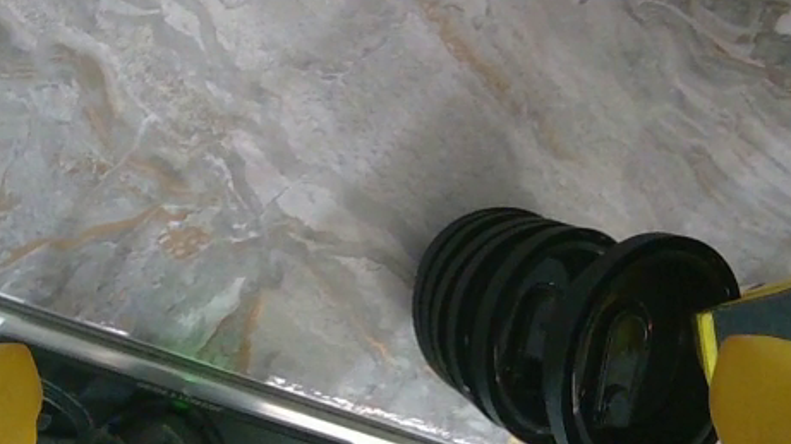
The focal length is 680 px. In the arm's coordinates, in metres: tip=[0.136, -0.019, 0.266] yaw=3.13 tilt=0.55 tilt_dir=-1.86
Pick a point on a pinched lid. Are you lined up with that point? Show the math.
Pinched lid: at (646, 366)
Going straight down, the gripper lands at: (289, 234)
Gap right in the image ≈ 0.128 m
Gap up in the image ≈ -0.043 m
Image right, in the arm's axes = (cos(yaw), sin(yaw)) = (cos(3.13), sin(3.13)) = (-1.000, 0.012)
Image up, in the arm's axes = (-sin(yaw), cos(yaw)) = (-0.012, -1.000)
Move = gap right * image right + gap up * image up = 0.128 * (-1.000, 0.012) + (-0.043) * (-0.012, -1.000) = (-0.127, 0.045) m
Target = tip + move = (0.136, -0.019) + (-0.127, 0.045) = (0.009, 0.026) m
Distance to move = sqrt((-0.127)^2 + 0.045^2) = 0.135 m
Lined up (within 0.02 m)? 0.135 >= 0.02, so no
